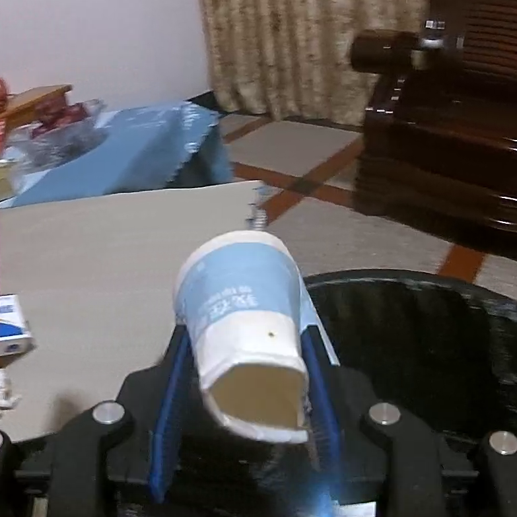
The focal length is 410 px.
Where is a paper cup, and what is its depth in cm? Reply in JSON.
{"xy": [239, 285], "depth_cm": 11.3}
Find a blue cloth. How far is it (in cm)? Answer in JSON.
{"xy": [154, 145], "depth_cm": 89.9}
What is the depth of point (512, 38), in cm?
117.0
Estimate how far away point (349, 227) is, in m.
1.340
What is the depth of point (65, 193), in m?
0.695
